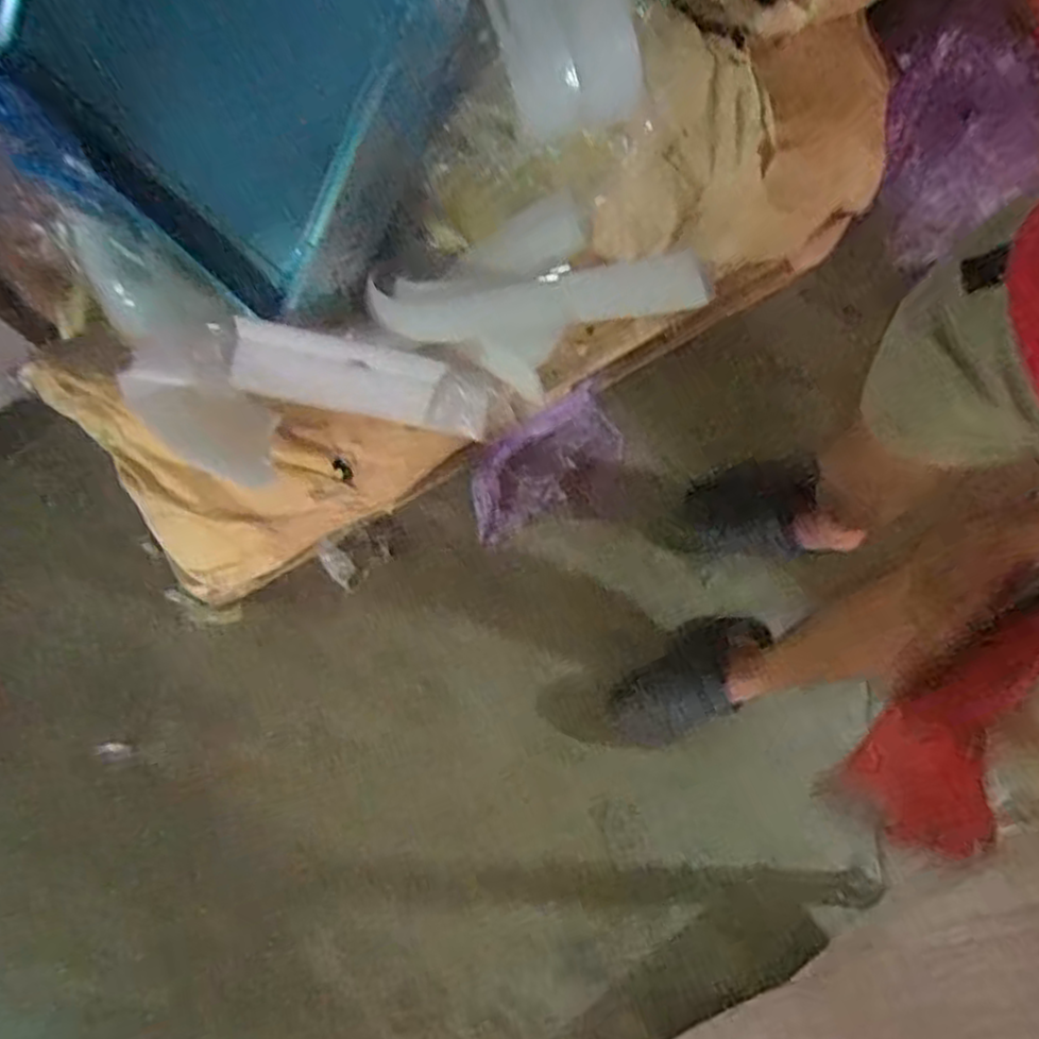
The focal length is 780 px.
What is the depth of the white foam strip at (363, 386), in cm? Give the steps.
Opposite edges: (232, 353), (493, 405)
Actual span ~ 30.5 cm
Span in pixels = sqrt((493 - 232)**2 + (405 - 353)**2) = 266 px
Depth = focal length * actual span / span in pixels = 780 * 30.5 / 266 = 89.4 cm
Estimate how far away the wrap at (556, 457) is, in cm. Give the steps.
Opposite edges: (475, 518), (616, 425)
Actual span ~ 26.7 cm
Span in pixels = sqrt((616 - 475)**2 + (518 - 425)**2) = 169 px
Depth = focal length * actual span / span in pixels = 780 * 26.7 / 169 = 123.2 cm
